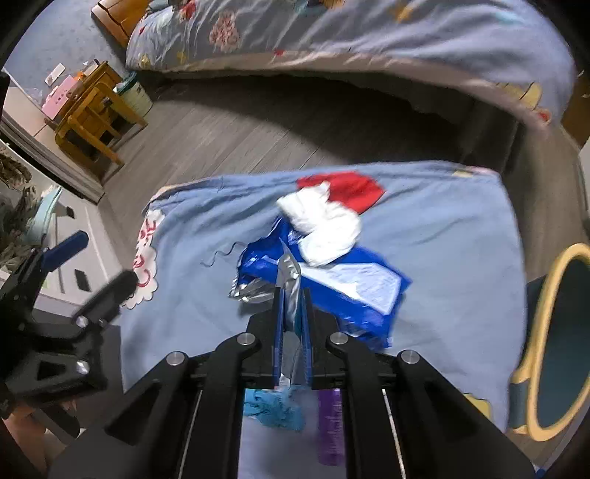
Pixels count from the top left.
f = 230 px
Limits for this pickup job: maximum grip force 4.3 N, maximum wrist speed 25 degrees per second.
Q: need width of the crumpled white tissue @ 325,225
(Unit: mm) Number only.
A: 53
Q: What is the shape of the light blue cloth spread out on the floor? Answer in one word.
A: Rectangular
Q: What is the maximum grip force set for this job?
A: The maximum grip force is 4.3 N.
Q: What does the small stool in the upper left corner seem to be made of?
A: The small stool seems to be made of wood.
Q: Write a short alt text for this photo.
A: A robot gripper reaches over a light blue cloth on the floor with a pile of crumpled items on it, beside a bed.
